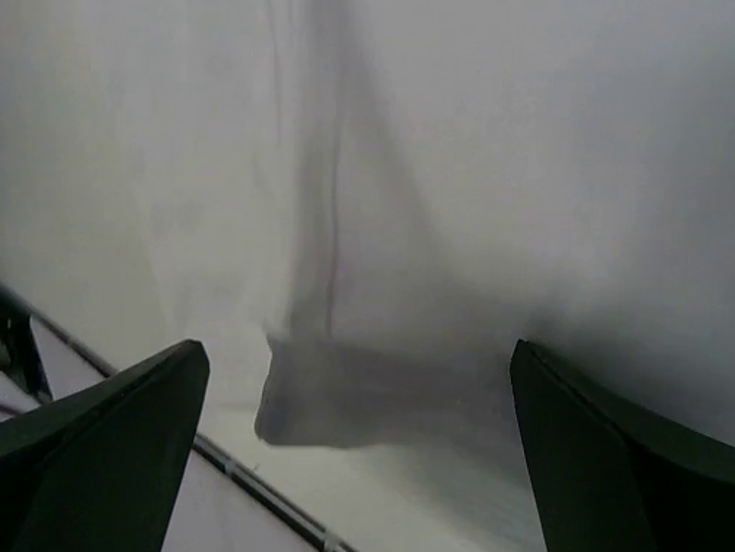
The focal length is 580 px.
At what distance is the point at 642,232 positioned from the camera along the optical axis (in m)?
0.12

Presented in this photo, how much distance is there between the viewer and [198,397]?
14.4cm

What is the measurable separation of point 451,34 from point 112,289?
8.96 inches

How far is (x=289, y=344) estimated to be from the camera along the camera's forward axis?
0.21 m

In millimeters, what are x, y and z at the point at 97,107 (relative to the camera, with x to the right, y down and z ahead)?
(-111, -69, 239)

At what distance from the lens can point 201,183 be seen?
211 mm

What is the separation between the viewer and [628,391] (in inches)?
5.12

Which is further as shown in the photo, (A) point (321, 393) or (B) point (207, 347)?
(B) point (207, 347)

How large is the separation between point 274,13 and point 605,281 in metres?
0.11

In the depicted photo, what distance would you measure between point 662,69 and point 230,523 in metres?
0.28

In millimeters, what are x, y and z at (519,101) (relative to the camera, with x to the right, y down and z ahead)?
(33, -38, 125)

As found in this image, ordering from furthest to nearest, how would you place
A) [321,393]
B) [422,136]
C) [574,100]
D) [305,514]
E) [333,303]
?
[305,514] > [321,393] > [333,303] > [422,136] > [574,100]

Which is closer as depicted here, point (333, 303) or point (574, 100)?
point (574, 100)

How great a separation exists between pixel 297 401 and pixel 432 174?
0.370 feet

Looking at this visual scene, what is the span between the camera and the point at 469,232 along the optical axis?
0.14 meters

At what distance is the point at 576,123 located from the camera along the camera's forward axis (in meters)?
0.12

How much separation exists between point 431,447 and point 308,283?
66 mm

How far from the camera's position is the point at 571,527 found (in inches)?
4.05

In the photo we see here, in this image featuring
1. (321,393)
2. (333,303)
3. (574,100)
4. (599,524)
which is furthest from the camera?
(321,393)

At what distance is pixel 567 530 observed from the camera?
106 mm

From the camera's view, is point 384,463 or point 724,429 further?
point 384,463

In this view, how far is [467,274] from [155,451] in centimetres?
8.4

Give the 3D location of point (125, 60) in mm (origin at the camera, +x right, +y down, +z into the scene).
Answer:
(-90, -80, 215)
